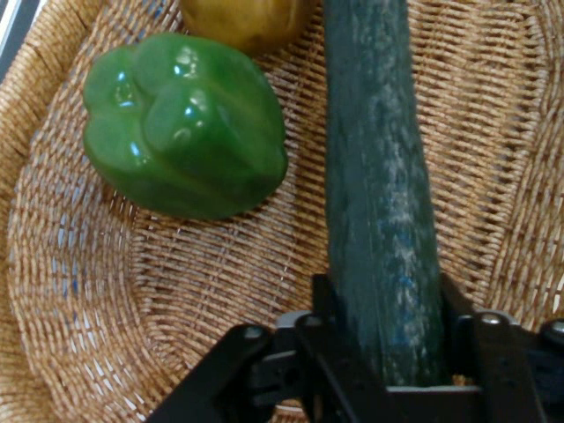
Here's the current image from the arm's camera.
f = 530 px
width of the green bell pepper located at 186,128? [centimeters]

8.7cm

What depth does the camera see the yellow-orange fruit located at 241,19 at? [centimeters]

24.9cm

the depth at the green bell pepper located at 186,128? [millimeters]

194mm

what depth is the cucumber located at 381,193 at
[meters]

0.155m

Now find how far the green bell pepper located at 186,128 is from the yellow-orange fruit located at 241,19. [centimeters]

8.1cm

